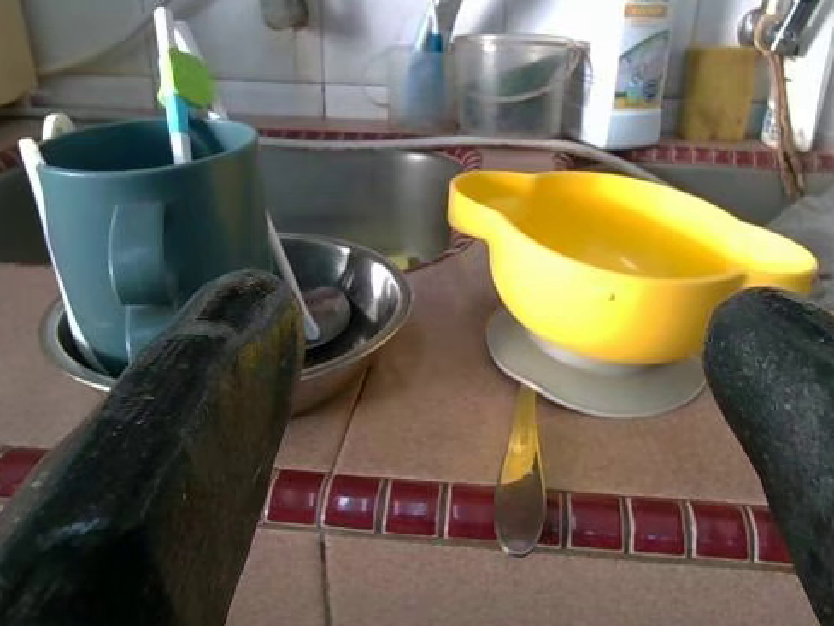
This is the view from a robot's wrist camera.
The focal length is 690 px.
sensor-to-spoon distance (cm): 23
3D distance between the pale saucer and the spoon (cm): 6
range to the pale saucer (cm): 27
